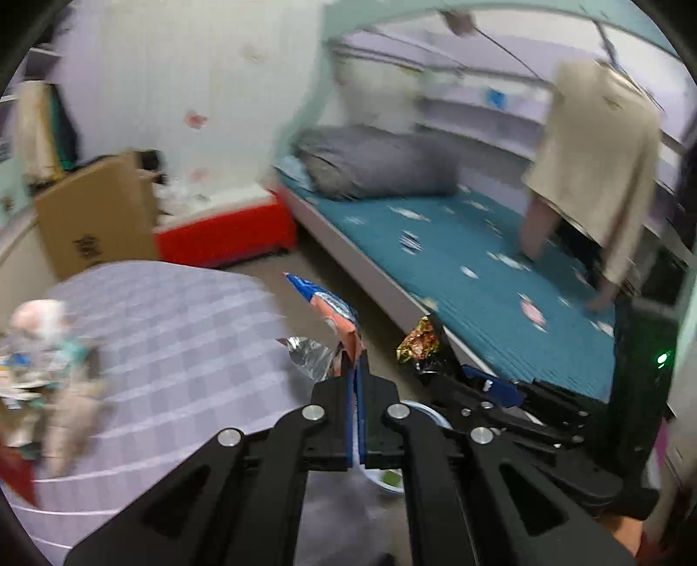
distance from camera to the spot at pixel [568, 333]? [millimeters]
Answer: 614 millimeters
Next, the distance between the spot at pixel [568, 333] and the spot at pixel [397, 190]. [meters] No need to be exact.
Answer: 1.02 meters
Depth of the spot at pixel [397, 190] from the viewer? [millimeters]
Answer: 1282 millimeters
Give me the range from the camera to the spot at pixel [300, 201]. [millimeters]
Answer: 1337 millimeters
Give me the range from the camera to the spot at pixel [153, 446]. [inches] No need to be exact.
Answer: 5 inches
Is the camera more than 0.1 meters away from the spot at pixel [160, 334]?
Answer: yep
